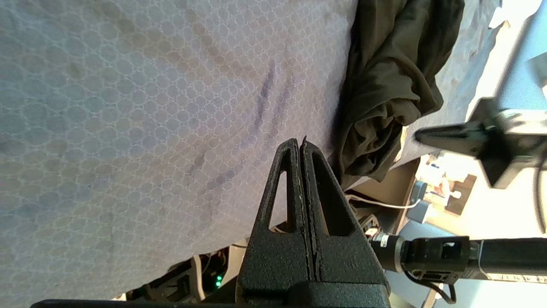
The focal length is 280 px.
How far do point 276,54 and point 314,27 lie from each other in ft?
0.166

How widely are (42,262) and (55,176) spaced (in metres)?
0.048

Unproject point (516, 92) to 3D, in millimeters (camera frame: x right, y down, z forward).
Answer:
(1081, -292, 1204)

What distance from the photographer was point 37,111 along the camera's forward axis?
11.1cm

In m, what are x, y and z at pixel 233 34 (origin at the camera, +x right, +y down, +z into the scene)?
(-0.024, -0.077, 0.174)

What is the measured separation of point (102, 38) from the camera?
0.121m

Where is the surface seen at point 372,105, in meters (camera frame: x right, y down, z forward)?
(0.104, -0.054, 0.286)

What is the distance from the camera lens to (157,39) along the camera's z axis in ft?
0.456

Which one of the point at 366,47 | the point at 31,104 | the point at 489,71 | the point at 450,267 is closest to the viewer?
the point at 31,104

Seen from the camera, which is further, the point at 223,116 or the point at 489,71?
the point at 489,71

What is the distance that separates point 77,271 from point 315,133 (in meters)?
0.224

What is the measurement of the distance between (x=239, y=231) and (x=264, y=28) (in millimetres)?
183

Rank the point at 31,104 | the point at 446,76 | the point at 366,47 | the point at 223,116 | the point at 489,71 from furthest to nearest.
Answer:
1. the point at 489,71
2. the point at 446,76
3. the point at 366,47
4. the point at 223,116
5. the point at 31,104

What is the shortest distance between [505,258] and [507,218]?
1.188 m

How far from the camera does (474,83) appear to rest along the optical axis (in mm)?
1143

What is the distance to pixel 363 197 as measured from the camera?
1424mm

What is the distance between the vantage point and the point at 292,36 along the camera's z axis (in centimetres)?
21.6

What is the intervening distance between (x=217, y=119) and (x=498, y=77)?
1.521 m

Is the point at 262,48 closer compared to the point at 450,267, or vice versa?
the point at 262,48

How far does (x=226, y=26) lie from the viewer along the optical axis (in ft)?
0.551

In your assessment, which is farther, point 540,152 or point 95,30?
point 540,152

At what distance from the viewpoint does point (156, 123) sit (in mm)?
151

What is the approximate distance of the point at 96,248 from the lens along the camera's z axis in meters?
0.156
